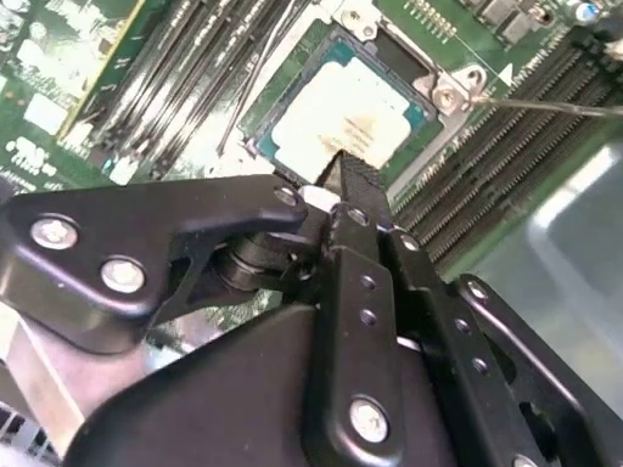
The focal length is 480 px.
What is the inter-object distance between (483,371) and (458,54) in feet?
0.44

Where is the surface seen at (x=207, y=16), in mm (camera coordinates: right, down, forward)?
(-38, -79, 171)

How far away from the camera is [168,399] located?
62 mm

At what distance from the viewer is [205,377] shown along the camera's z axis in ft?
0.22

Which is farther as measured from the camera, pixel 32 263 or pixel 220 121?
pixel 220 121

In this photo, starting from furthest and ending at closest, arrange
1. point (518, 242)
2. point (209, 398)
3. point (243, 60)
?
point (518, 242) > point (243, 60) > point (209, 398)

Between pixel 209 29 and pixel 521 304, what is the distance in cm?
16.1

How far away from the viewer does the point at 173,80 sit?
18.3 cm

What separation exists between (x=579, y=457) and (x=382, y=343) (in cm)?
4.6

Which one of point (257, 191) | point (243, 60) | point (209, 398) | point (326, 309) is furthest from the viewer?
point (243, 60)

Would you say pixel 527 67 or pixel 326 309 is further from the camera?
pixel 527 67

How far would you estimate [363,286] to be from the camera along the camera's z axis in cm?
9.3

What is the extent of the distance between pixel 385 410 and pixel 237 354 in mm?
23

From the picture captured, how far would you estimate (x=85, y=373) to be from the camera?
0.219ft

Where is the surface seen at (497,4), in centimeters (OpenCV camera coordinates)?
(6.7, -8.2, 16.7)

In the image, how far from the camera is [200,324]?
0.803 feet

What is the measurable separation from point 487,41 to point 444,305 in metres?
0.12

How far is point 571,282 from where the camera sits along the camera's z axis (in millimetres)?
179

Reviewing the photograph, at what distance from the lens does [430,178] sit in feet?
0.67

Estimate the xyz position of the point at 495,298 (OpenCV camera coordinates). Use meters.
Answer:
(0.046, 0.016, 0.121)

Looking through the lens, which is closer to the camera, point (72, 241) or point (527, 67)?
point (72, 241)

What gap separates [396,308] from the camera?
112 millimetres

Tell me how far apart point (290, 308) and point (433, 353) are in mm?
28
